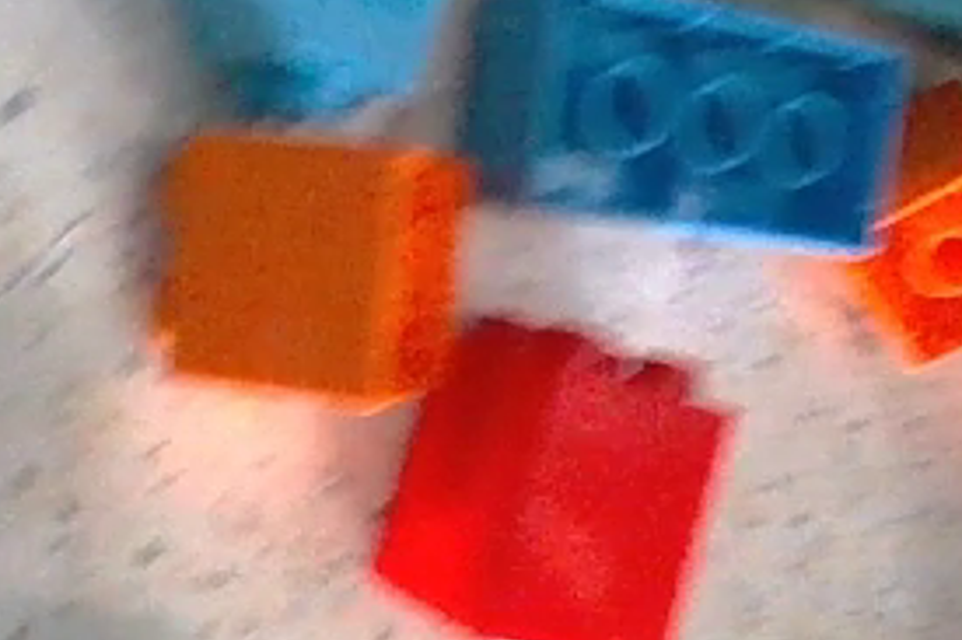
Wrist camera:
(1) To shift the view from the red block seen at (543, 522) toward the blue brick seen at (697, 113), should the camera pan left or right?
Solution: Right.
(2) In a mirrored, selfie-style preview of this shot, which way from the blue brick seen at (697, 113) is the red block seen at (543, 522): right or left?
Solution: Right.
